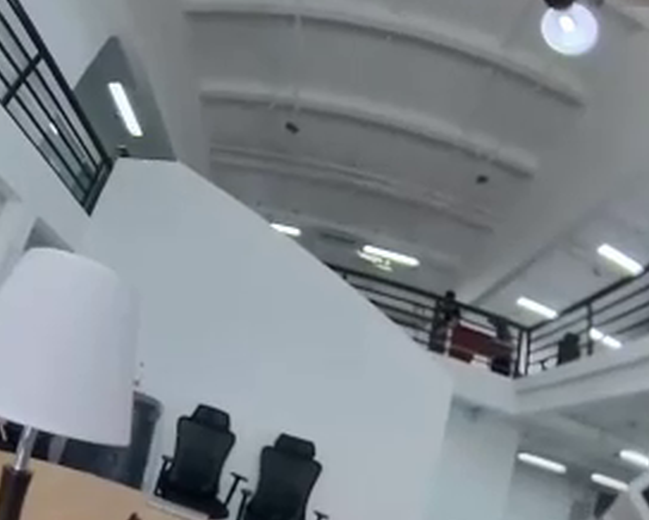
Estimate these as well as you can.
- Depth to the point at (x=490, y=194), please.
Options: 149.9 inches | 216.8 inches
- 216.8 inches
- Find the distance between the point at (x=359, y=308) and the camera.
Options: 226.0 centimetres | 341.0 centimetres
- 341.0 centimetres
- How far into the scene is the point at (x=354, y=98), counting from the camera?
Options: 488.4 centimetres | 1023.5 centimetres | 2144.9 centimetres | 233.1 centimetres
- 488.4 centimetres
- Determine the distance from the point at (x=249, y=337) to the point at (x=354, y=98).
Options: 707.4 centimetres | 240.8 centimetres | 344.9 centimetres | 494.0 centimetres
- 344.9 centimetres
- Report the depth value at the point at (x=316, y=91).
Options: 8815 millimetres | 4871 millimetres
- 4871 millimetres
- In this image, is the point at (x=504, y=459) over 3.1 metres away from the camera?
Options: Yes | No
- Yes
